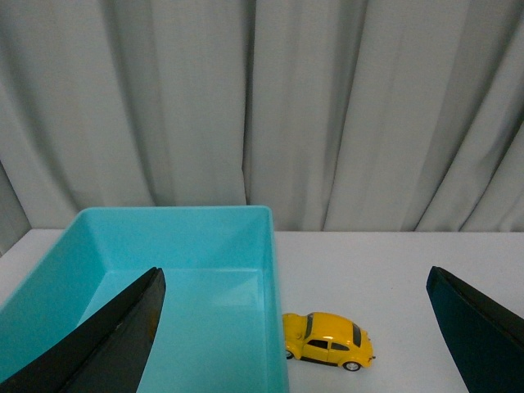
- What is the current distance between the fingertips and the yellow beetle toy?
- Distance from the claw tips to the yellow beetle toy is estimated at 25.9 centimeters.
